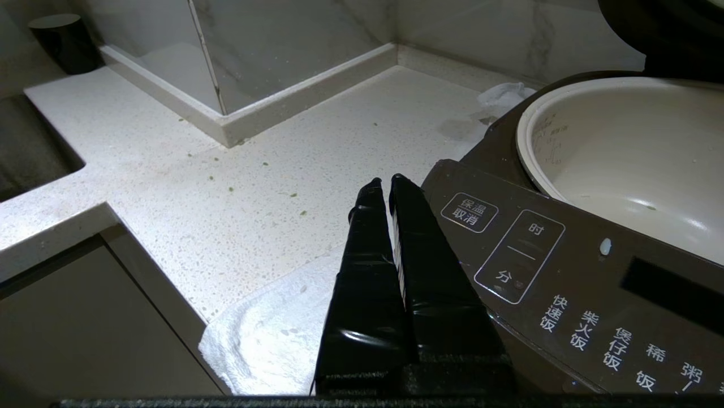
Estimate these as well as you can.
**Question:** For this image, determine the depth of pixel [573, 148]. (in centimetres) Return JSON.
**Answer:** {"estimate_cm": 35.3}

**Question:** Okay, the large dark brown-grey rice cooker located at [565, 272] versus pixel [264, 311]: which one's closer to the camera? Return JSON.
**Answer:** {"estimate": "large dark brown-grey rice cooker located at [565, 272]"}

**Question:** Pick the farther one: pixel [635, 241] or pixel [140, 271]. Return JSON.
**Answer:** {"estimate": "pixel [140, 271]"}

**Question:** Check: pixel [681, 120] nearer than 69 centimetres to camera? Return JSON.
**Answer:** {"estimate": true}

